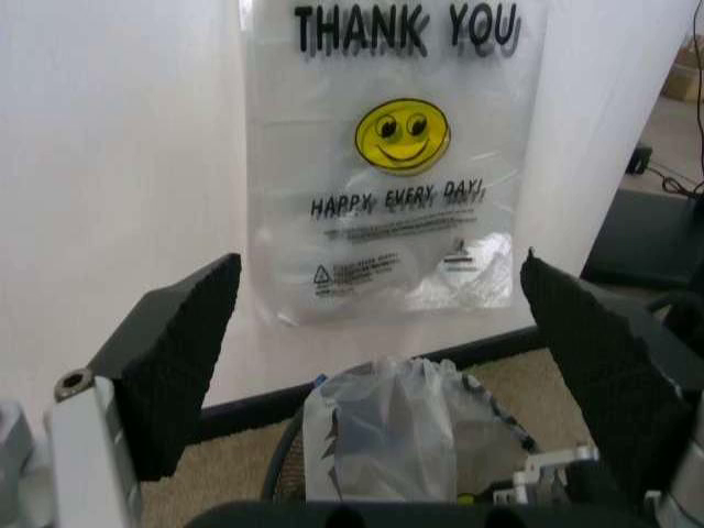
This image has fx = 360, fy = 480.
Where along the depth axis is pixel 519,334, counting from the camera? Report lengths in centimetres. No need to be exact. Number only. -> 75
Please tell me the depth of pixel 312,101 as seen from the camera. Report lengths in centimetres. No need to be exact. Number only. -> 36
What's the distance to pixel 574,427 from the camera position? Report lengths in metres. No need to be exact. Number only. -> 0.66
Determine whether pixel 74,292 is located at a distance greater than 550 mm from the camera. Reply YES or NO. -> NO
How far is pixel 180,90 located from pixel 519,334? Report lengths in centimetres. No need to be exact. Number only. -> 70
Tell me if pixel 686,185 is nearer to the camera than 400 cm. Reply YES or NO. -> YES
